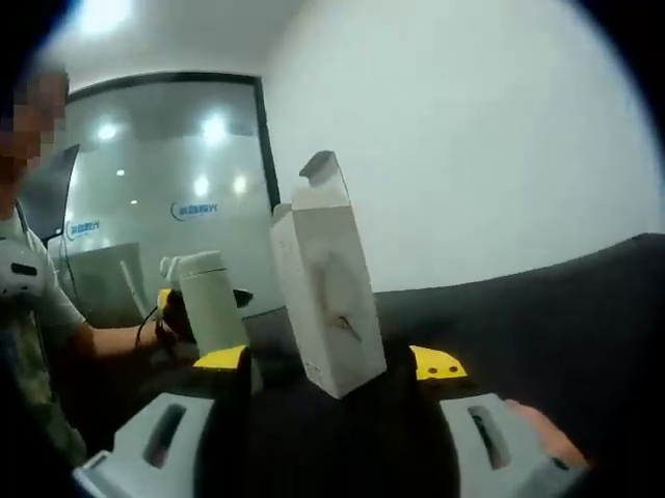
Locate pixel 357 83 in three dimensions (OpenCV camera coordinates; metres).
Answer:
(0.095, -0.600, 0.624)

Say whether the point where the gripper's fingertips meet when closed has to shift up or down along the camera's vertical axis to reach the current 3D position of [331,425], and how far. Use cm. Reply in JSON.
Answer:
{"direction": "down", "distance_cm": 8.5}

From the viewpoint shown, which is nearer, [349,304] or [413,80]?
[349,304]

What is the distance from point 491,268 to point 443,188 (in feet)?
0.777

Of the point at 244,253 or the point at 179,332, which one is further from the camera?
the point at 244,253

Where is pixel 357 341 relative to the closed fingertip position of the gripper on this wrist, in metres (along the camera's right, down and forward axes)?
(0.014, 0.034, 0.067)

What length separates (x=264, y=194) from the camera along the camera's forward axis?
114.0 cm

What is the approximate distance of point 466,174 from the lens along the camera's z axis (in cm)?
44.3

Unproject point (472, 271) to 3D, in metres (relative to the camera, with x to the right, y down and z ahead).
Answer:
(0.349, 0.057, 0.462)

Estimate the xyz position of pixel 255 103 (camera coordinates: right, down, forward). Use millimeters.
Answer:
(-526, -1001, 1196)

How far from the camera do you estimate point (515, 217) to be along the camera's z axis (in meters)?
0.362

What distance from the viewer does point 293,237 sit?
0.622 ft

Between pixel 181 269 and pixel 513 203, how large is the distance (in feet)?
1.998

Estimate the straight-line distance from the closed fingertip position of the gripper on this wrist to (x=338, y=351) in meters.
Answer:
0.067

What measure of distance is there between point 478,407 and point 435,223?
54.5 cm

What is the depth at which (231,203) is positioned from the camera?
1020 millimetres

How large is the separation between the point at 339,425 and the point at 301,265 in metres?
0.140

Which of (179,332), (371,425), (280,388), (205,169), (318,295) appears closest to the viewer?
(371,425)

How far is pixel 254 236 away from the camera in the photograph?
42.15 inches

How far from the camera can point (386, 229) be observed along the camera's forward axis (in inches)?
25.83

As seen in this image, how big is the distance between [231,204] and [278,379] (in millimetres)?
983

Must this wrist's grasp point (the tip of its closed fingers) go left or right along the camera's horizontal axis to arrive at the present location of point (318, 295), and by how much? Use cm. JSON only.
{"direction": "left", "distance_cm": 2.3}

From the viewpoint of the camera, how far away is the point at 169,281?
28.2 centimetres

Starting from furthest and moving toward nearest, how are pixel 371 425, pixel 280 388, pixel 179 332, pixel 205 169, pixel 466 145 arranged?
pixel 205 169
pixel 466 145
pixel 179 332
pixel 280 388
pixel 371 425

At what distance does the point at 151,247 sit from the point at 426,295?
109.4 cm

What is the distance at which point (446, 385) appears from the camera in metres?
0.066

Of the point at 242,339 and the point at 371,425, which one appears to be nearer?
the point at 371,425
